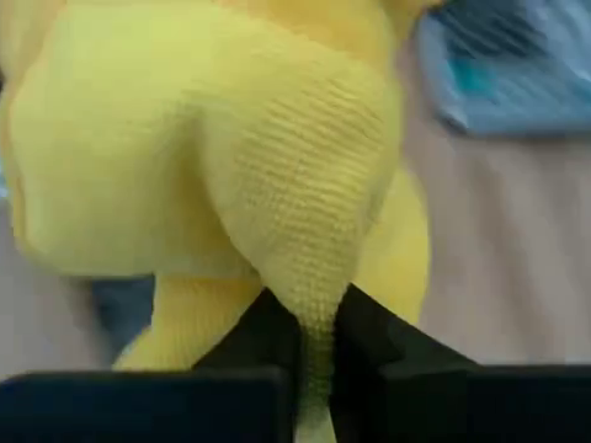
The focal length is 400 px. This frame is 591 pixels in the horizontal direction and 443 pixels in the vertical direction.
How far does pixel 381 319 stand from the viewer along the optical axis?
0.076 m

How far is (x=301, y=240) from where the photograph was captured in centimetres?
8.4

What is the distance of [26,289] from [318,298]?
0.192 meters

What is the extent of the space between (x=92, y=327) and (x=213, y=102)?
163mm

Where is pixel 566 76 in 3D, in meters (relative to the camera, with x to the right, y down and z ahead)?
(0.196, -0.105, 0.300)

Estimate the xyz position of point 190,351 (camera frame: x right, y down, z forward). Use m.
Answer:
(-0.026, 0.032, 0.097)

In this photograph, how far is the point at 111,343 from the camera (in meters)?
0.193

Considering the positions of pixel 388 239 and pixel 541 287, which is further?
pixel 541 287

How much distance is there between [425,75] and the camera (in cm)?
31.0

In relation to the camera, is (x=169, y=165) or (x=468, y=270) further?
(x=468, y=270)

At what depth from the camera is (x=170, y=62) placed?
8.7cm

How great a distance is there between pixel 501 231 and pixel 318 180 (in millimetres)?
202

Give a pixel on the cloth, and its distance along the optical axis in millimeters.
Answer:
(307, 289), 84 millimeters

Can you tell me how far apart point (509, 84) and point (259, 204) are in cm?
28.3

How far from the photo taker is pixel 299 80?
0.084 m

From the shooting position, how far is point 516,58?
31.1cm

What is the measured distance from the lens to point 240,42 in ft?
0.285

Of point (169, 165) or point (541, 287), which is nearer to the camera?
point (169, 165)
